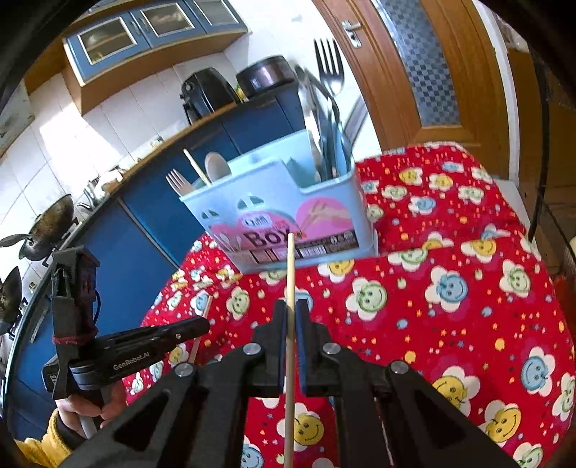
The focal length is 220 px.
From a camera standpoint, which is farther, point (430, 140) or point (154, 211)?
point (430, 140)

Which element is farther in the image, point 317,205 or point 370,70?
point 370,70

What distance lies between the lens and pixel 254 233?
226mm

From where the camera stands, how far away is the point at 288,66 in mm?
937

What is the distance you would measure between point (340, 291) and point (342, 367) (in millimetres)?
141

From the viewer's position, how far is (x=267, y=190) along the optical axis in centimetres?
18.5

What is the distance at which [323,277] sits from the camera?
0.226 m

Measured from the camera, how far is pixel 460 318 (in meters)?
0.126

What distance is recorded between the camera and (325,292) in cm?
21.4

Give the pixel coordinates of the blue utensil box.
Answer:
(288, 219)

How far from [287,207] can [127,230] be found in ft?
1.914

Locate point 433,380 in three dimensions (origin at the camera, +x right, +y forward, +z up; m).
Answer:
(0.100, 0.108, -0.090)

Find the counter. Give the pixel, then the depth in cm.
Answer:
[449, 324], 12.9 cm

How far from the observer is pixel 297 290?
22.9 cm

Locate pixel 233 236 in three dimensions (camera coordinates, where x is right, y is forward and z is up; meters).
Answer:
(-0.063, 0.243, 0.015)

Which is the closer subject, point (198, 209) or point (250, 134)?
point (198, 209)

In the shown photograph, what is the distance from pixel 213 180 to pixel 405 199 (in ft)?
0.797

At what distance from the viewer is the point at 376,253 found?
227 mm

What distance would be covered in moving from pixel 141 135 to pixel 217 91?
472 mm
